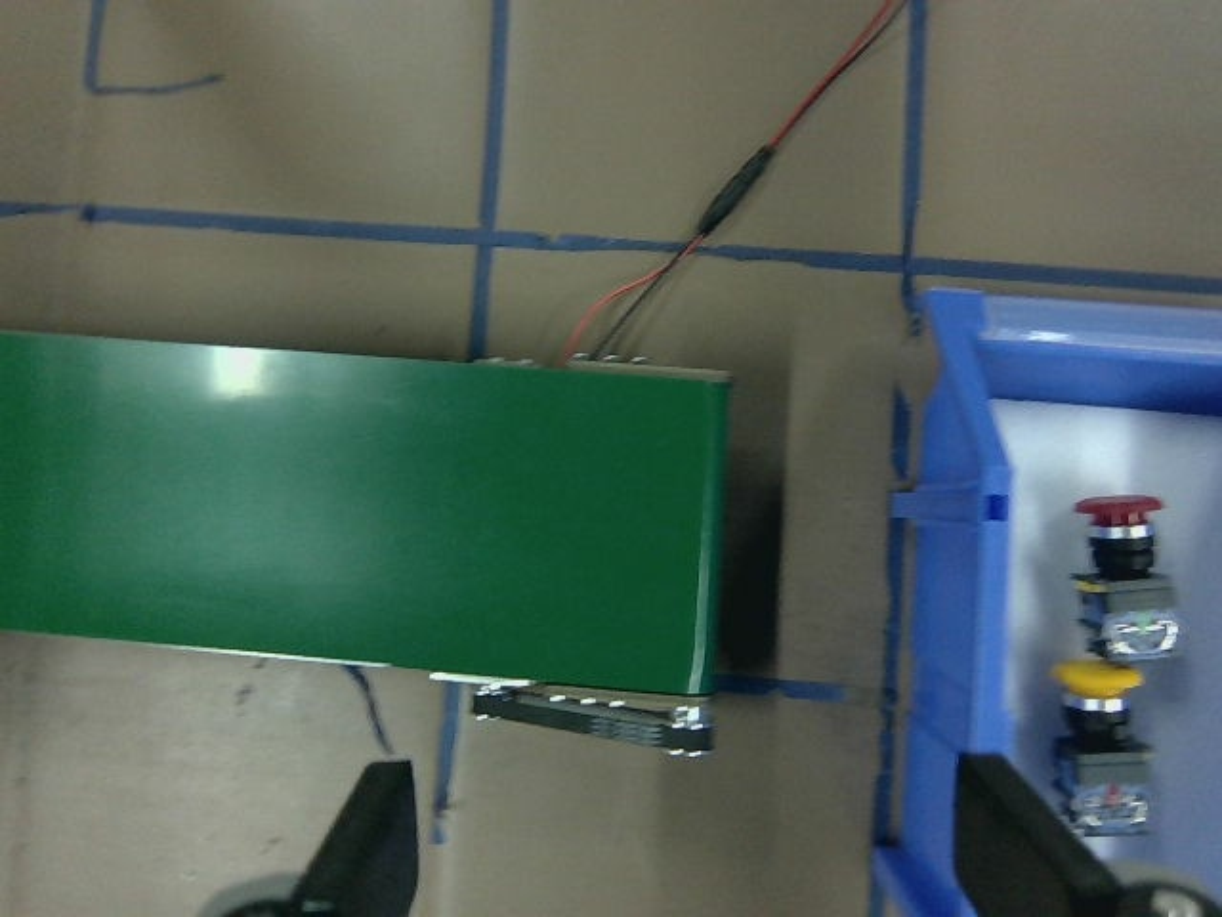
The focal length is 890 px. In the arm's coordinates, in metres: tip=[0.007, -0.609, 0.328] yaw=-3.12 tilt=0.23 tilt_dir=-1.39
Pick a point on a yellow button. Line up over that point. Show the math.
Yellow button: pixel (1096, 679)
Where the gripper would land: (665, 645)
Error right in the picture: about 0.206 m
Error up in the picture: about -0.021 m
Picture right, in the arm's axes = (cos(yaw), sin(yaw)) = (cos(-3.12), sin(-3.12)) = (-1.000, -0.022)
Picture up, in the arm's axes = (-sin(yaw), cos(yaw)) = (0.022, -1.000)
Move = error right * picture right + error up * picture up = 0.206 * (-1.000, -0.022) + (-0.021) * (0.022, -1.000) = (-0.206, 0.016) m
New position = tip + move = (0.007, -0.609) + (-0.206, 0.016) = (-0.199, -0.593) m
Distance to move = sqrt((-0.206)^2 + 0.016^2) = 0.207 m
Lined up before moving (within 0.02 m)? 0.207 >= 0.02, so no
